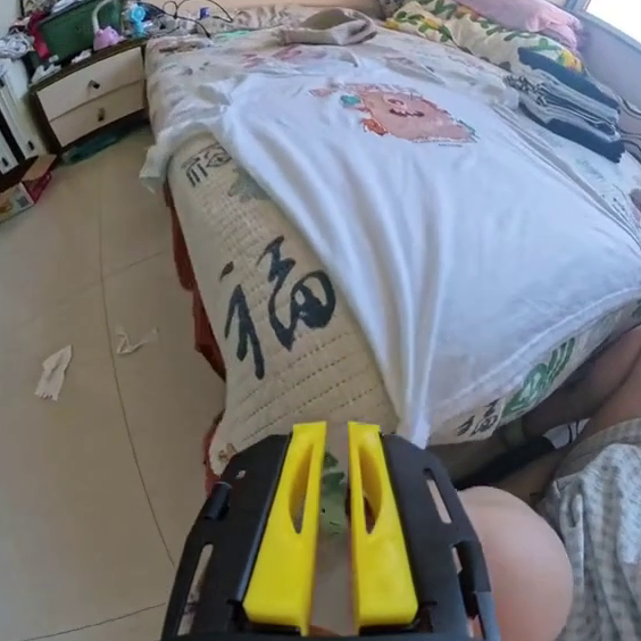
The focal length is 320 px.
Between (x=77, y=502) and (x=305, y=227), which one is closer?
(x=305, y=227)

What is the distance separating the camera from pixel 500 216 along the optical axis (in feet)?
1.079

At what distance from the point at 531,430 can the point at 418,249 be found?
26.01 inches

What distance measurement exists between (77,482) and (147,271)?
0.612 m

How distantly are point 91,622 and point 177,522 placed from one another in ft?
1.204

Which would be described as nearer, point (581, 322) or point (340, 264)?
point (340, 264)

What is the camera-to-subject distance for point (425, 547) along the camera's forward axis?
0.194 feet

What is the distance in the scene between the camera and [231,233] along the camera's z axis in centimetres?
29.6

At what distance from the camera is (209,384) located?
2.344 ft

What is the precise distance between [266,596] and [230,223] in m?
0.305

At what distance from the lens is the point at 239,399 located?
0.827ft

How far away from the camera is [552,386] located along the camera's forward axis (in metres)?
0.369

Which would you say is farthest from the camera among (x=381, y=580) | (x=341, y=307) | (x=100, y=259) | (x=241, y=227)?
(x=100, y=259)

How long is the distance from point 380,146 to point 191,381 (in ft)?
2.024

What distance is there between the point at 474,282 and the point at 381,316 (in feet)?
0.342

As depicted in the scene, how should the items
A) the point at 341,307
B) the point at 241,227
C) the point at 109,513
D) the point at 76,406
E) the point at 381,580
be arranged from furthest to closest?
the point at 76,406 > the point at 109,513 > the point at 241,227 > the point at 341,307 > the point at 381,580

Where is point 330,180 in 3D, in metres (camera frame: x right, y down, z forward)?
(0.009, -0.147, 0.325)

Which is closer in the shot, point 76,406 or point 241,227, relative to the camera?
point 241,227

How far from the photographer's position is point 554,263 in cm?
30.9

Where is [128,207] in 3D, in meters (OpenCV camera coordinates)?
(-0.692, -0.459, 1.064)

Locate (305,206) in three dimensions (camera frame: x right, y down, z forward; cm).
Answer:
(-1.4, -10.3, 28.6)

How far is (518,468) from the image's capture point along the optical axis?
0.563m

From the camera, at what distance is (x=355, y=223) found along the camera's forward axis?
276 millimetres
